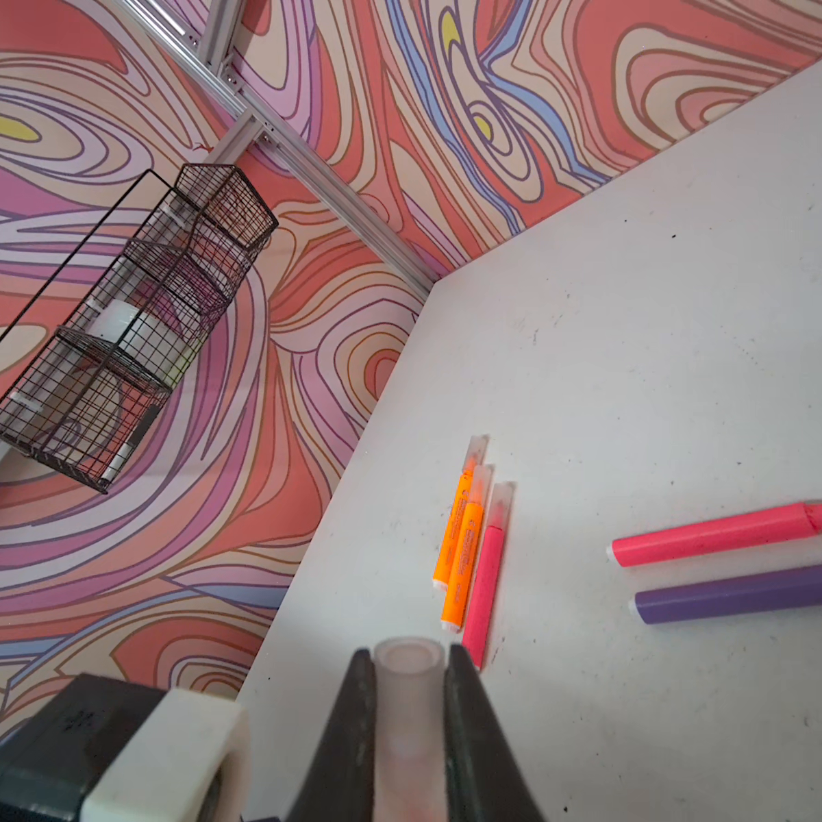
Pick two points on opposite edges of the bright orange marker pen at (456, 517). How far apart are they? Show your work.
True span ≈ 13.9 cm
Opposite edges: (437, 588), (480, 435)
Span in pixels = √((480 - 437)² + (588 - 435)²) = 159 px
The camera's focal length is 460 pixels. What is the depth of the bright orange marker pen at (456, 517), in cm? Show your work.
Depth = focal length × true span / span in pixels = 460 × 13.9 / 159 = 40.2 cm
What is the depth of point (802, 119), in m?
0.355
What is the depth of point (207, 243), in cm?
63.8
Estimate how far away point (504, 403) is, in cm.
46.0
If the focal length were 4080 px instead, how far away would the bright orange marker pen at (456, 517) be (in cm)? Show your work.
Depth = focal length × true span / span in pixels = 4080 × 13.9 / 159 = 356.7 cm
